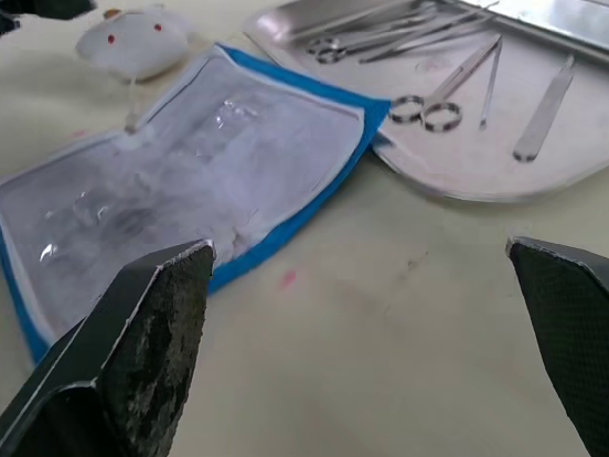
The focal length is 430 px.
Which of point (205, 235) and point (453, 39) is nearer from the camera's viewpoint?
point (205, 235)

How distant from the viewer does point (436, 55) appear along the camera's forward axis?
0.31m

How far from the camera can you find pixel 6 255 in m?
0.23

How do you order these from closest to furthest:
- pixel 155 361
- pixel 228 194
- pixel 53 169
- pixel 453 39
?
pixel 155 361, pixel 228 194, pixel 53 169, pixel 453 39

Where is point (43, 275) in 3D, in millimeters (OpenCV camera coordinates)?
(-130, 23, 219)

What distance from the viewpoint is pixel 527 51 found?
29.4 centimetres

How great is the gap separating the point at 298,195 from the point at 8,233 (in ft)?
0.55

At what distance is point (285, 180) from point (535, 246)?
0.495ft

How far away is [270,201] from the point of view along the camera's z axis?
0.22 m

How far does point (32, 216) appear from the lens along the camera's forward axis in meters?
0.26

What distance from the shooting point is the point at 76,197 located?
10.37 inches

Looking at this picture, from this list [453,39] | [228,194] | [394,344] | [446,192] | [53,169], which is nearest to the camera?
[394,344]

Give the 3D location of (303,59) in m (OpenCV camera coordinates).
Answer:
(0.000, -0.136, 0.344)

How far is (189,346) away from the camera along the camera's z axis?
82mm

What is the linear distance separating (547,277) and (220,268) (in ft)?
0.46

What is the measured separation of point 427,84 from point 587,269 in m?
0.24

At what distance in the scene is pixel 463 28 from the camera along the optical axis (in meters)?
0.34

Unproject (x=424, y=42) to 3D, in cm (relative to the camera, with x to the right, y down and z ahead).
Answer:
(9.3, -14.5, 33.0)

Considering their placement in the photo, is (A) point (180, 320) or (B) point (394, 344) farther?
(B) point (394, 344)

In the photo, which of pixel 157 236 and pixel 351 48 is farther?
pixel 351 48

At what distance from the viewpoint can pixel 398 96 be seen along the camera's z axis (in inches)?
10.92

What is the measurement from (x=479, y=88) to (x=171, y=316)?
0.26m

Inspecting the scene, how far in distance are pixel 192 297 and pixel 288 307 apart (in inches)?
4.00
